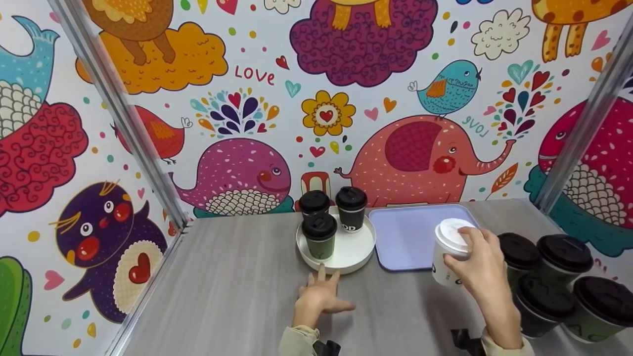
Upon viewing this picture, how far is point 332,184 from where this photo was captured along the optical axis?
82.0 centimetres

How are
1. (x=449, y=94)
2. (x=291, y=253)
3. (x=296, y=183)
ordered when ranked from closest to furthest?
(x=449, y=94) < (x=291, y=253) < (x=296, y=183)

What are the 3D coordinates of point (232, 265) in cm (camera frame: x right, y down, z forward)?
(-23.5, 25.2, 71.4)

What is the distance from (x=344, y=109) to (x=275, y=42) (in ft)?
0.760

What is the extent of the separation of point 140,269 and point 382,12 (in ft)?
2.959

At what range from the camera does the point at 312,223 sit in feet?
2.064

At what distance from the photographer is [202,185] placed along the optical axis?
2.718 ft

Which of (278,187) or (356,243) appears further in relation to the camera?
(278,187)

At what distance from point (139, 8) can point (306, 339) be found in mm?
735

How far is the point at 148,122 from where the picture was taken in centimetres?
70.6

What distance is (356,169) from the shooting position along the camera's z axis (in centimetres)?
78.6

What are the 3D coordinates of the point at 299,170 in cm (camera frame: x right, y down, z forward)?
(-5.2, -1.0, 79.1)

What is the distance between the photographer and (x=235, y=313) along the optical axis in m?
0.600

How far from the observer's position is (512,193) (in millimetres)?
826

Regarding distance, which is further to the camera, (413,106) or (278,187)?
(278,187)

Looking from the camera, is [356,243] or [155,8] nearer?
[155,8]

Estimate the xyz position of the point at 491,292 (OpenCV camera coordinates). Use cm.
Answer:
(25.3, 17.2, 37.3)

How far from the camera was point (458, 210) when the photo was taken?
2.641 ft

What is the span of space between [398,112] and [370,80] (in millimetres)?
118

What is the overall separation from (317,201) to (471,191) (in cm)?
51.2

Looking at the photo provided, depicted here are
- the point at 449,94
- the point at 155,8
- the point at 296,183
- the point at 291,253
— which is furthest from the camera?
the point at 296,183

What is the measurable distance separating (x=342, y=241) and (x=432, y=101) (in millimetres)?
446

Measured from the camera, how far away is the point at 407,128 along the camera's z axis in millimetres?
707
